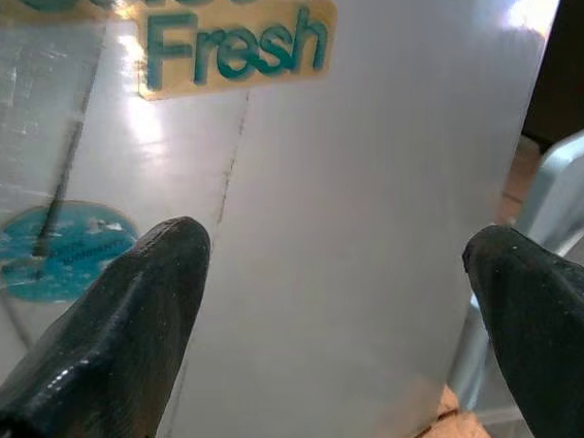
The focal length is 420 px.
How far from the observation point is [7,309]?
0.230 m

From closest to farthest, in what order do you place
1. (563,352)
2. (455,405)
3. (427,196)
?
(563,352)
(427,196)
(455,405)

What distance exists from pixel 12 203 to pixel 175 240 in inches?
6.46

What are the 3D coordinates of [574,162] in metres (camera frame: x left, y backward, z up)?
(-0.383, -0.550, 0.077)

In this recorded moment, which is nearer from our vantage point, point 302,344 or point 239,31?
point 239,31

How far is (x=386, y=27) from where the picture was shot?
0.257 metres

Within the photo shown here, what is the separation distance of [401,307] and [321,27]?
29.9 cm

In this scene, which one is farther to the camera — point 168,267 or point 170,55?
point 170,55

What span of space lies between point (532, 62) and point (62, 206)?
1.237 ft

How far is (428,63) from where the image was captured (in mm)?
290

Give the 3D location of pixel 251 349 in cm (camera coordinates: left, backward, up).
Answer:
(3.4, -34.5, -10.9)

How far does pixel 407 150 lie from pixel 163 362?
281 mm

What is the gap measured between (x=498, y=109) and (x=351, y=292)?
0.680ft

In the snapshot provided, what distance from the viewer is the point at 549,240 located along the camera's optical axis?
2.340ft

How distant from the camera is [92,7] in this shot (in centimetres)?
18.2

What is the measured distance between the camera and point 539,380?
73 mm

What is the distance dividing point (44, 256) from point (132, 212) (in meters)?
0.049

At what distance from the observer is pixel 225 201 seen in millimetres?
263

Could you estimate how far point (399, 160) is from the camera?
0.323 metres

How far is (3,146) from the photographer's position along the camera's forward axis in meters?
0.194

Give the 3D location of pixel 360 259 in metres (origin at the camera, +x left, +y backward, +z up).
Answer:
(-0.059, -0.358, -0.035)

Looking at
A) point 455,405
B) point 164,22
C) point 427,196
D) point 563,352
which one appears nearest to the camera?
point 563,352

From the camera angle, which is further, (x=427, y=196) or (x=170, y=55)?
(x=427, y=196)
